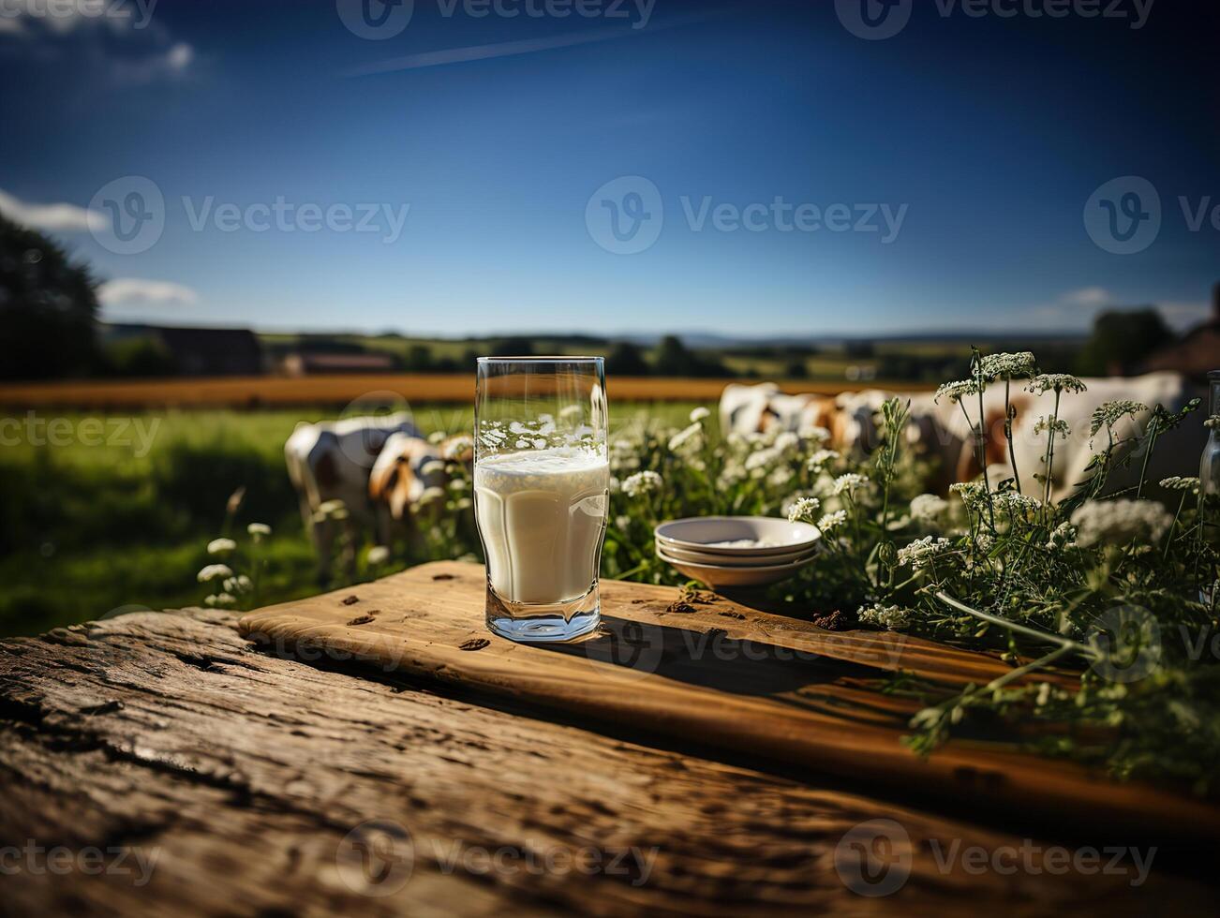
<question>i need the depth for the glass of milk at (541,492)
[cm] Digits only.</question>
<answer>49.6</answer>
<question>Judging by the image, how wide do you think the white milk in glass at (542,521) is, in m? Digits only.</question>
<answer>0.071</answer>
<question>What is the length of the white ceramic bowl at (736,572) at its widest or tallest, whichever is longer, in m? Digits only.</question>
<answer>0.093</answer>
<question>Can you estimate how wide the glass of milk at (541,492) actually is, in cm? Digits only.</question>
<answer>7.5</answer>
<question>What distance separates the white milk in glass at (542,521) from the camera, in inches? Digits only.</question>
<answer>19.5</answer>
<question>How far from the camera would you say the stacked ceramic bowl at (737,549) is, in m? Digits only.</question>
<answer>0.531</answer>
